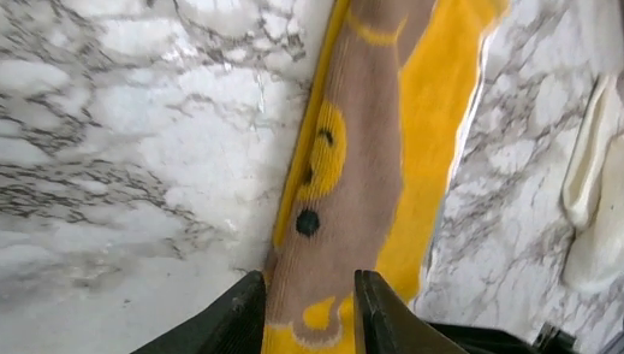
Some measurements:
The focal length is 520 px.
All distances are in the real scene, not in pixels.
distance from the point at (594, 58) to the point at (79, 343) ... 50 centimetres.
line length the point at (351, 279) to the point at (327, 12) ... 13 centimetres.
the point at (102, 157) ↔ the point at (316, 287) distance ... 11 centimetres.
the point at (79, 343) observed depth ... 18 centimetres.
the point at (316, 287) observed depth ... 24 centimetres.
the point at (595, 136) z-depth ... 50 centimetres.
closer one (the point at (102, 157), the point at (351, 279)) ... The point at (102, 157).
